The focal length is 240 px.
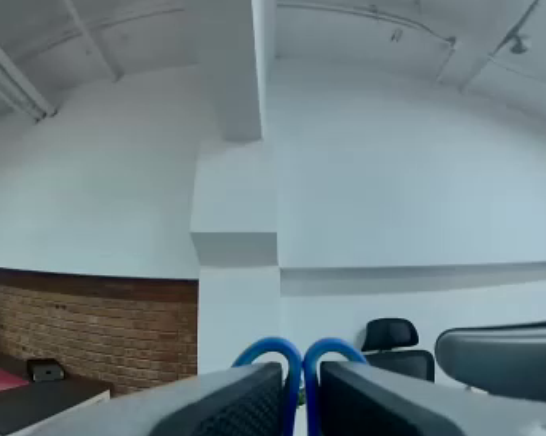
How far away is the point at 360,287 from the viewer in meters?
1.331

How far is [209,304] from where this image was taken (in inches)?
45.46

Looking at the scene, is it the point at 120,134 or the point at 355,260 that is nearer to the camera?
the point at 355,260

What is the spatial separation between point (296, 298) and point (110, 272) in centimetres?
111.4

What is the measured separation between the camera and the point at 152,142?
5.200 ft

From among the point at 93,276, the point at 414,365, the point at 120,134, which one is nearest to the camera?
the point at 414,365

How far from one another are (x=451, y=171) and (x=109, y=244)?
90.37 inches

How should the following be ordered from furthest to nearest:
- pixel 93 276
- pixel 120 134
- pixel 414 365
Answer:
pixel 120 134 > pixel 93 276 > pixel 414 365

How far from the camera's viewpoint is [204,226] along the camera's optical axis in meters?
1.128

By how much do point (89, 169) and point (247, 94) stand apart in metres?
1.310

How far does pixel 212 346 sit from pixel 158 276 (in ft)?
1.622

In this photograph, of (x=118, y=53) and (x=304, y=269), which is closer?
(x=304, y=269)

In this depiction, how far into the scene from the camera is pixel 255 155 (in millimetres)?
1261

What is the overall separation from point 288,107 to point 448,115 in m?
1.305

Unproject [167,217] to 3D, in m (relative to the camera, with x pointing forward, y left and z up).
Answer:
(1.387, 0.620, 0.013)

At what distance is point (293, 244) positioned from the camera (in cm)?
126.5

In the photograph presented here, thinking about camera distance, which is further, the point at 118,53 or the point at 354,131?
the point at 118,53

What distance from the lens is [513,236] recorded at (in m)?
1.233

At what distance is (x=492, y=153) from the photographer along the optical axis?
1490 mm

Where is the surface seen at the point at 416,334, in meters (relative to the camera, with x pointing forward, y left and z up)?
(1.124, -0.816, -0.664)

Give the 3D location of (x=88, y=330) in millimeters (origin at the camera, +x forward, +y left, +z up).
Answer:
(1295, 1239, -693)

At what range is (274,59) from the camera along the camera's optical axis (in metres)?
1.790

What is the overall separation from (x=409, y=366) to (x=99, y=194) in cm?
219.9
